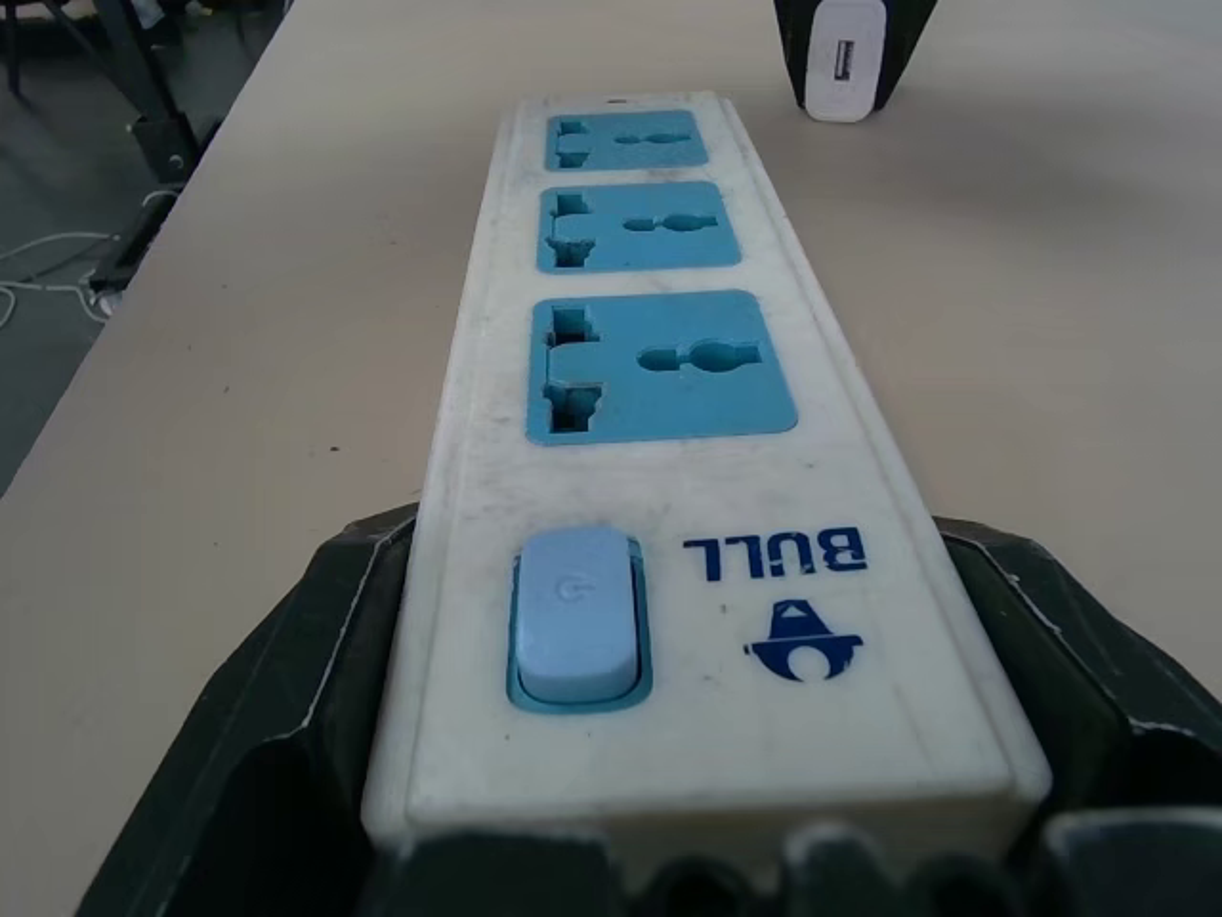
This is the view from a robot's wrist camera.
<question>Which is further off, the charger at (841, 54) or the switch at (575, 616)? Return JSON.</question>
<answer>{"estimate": "charger"}</answer>
